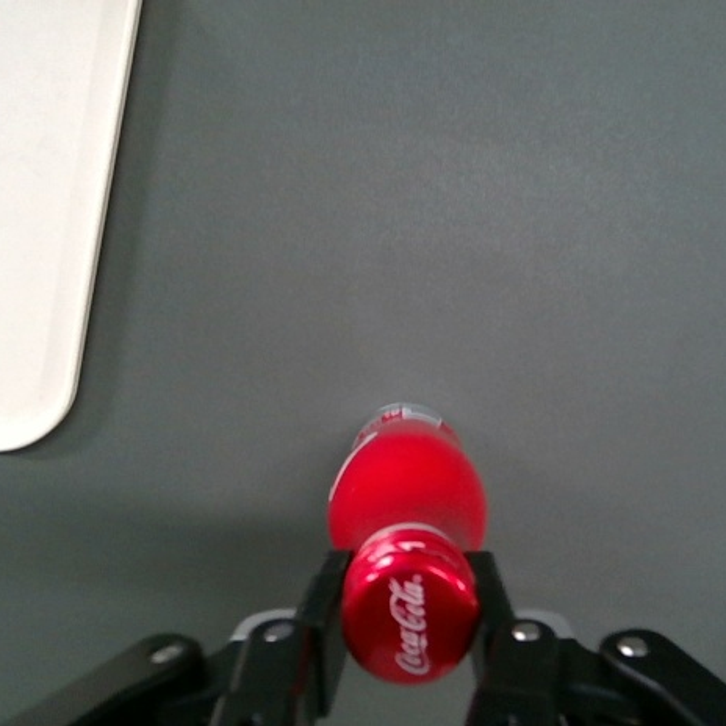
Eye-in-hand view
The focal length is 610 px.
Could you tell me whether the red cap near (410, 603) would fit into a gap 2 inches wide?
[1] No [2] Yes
2
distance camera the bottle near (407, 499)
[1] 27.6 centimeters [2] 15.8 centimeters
2
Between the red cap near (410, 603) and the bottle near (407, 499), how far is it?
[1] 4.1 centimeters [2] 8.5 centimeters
1
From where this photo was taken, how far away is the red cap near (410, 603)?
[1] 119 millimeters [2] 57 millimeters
1
